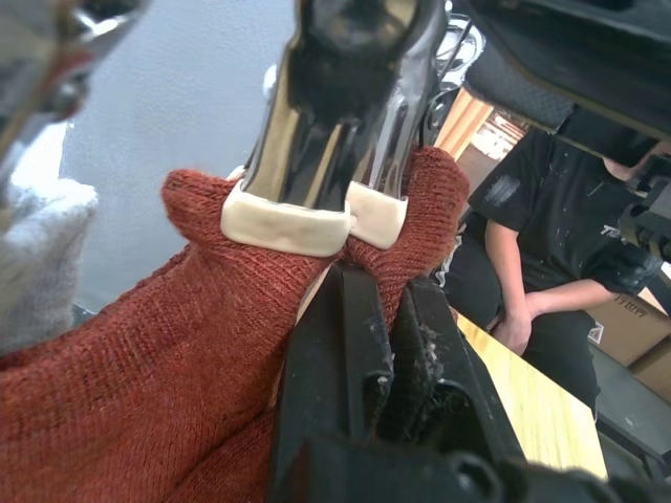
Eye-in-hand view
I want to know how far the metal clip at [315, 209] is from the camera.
0.073 m.

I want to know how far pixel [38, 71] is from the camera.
0.071 m.

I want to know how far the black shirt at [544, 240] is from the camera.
0.968 m.

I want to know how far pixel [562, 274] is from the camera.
0.996 m.

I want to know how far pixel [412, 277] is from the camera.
0.080 m.

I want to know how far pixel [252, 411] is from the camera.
0.082 m.

